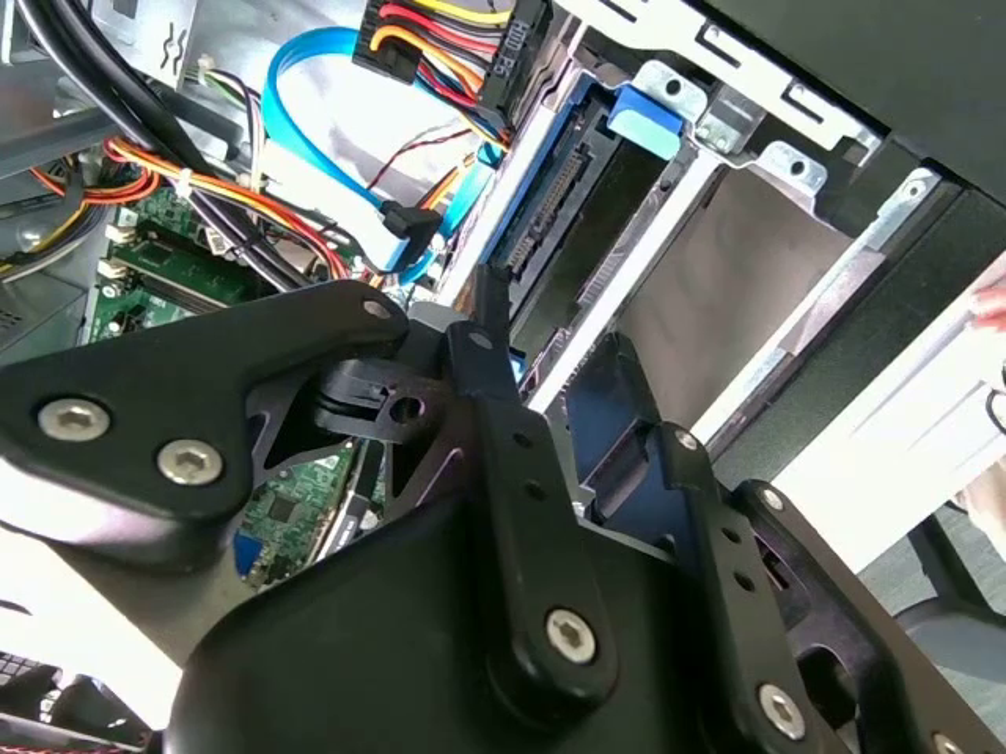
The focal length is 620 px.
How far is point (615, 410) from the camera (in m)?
0.136
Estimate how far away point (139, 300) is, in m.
0.324
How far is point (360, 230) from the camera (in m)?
0.125
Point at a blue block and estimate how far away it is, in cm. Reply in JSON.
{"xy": [637, 118], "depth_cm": 13.6}
